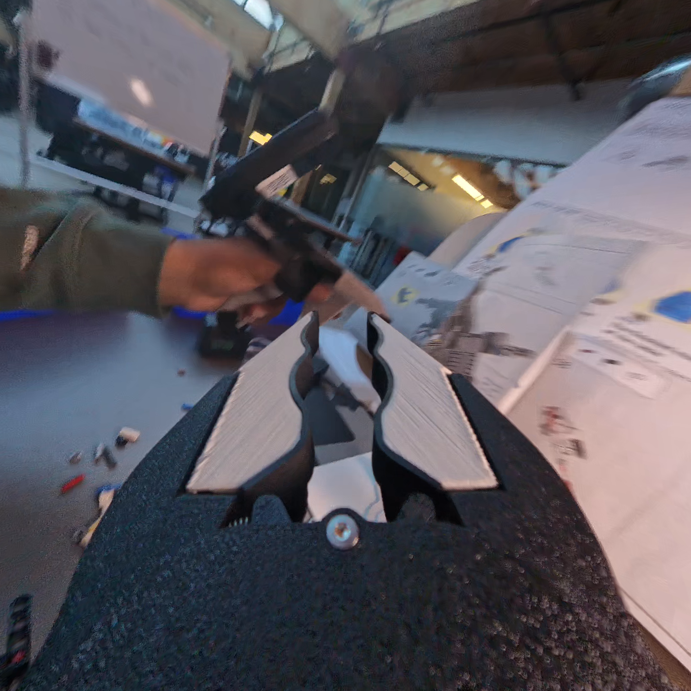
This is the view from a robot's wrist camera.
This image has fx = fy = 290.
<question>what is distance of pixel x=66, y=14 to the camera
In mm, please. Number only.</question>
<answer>1465</answer>
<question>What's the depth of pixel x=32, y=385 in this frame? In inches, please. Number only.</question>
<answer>12.2</answer>
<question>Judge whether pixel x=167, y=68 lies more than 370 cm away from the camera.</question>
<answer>nope</answer>
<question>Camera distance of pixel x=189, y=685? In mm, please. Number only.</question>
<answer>37</answer>
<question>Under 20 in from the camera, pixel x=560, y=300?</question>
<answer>yep</answer>
